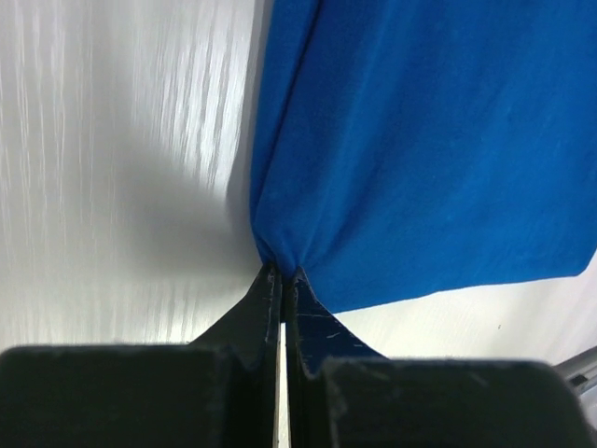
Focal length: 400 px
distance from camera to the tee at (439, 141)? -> About 16.1cm
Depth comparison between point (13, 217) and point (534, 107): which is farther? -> Point (534, 107)
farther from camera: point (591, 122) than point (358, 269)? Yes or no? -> Yes
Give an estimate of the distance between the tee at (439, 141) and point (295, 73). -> About 7.1cm
